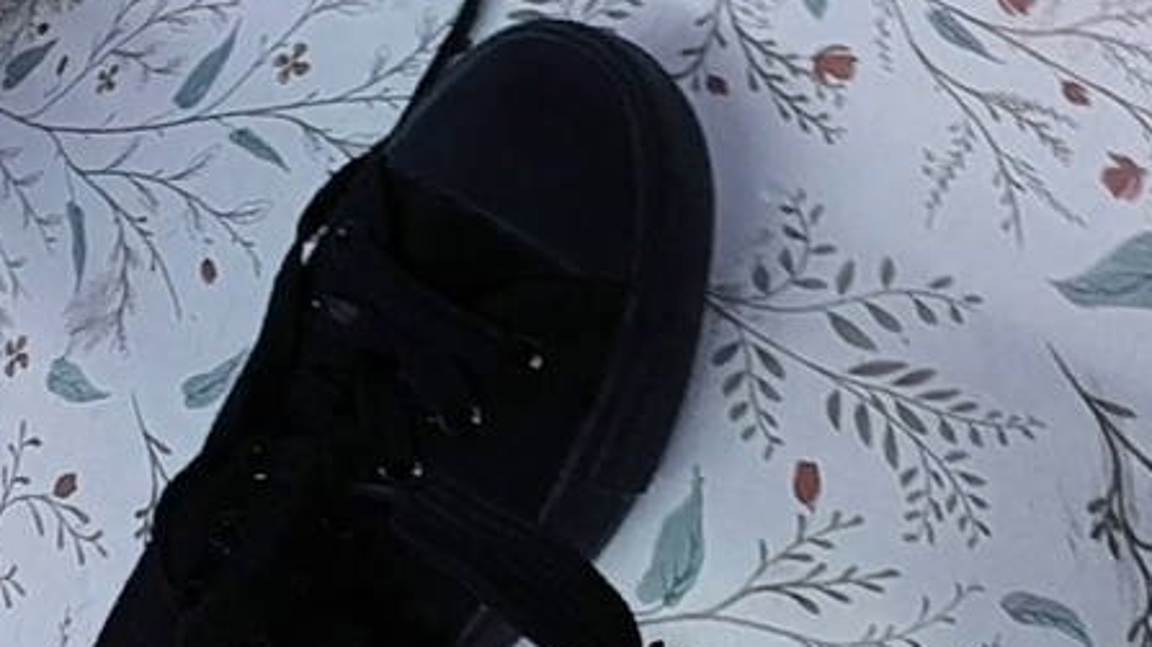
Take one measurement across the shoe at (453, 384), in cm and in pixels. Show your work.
True size ~ 9.1 cm
Edge pixels: (272, 301), (651, 476)
Size in the image = sqrt((651 - 272)**2 + (476 - 301)**2) = 417 px
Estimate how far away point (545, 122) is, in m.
0.179
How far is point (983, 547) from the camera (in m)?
0.170
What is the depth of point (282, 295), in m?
0.186
